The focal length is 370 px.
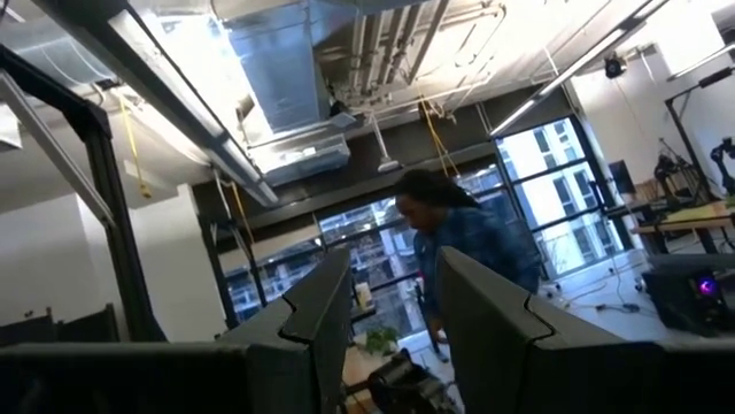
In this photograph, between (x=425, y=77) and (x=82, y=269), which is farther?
(x=425, y=77)

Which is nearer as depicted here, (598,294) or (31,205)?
(31,205)

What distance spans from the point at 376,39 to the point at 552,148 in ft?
11.284

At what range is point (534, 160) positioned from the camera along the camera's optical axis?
207.16 inches

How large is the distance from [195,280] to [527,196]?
4.496 meters

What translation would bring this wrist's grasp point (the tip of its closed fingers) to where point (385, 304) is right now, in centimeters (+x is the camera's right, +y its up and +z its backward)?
(24.9, -130.6, -484.3)

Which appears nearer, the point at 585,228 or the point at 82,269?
the point at 82,269

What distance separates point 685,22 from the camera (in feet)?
13.530

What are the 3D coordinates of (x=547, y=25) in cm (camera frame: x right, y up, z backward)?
(184.0, 179.9, -376.1)

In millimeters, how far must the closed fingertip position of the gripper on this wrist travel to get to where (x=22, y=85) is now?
736

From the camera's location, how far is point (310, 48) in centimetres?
211.9

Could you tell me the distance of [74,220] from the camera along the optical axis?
11.500 feet

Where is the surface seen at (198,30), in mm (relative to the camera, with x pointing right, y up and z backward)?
(-794, 820, -1762)

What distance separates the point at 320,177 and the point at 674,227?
401.0cm

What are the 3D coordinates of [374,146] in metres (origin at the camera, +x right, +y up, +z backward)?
(0.136, 0.832, -5.472)

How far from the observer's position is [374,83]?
3.822m

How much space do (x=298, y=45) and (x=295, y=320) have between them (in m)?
2.192

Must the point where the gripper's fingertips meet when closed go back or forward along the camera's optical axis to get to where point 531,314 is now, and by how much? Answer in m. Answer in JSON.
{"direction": "back", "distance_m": 0.042}

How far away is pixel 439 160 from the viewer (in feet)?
17.554

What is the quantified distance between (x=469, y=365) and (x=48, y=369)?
0.247 feet

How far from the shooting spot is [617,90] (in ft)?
15.457

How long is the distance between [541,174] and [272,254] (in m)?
3.921

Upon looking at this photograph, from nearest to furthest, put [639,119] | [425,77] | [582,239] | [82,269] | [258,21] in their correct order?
[258,21] < [82,269] < [425,77] < [639,119] < [582,239]

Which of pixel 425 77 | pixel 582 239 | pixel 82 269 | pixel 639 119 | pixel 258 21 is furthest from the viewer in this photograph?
pixel 582 239

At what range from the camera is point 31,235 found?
11.331 ft

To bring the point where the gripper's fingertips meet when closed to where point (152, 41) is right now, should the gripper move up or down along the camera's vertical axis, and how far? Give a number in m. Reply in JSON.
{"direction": "up", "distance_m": 0.611}

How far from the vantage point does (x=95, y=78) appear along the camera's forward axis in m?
1.871
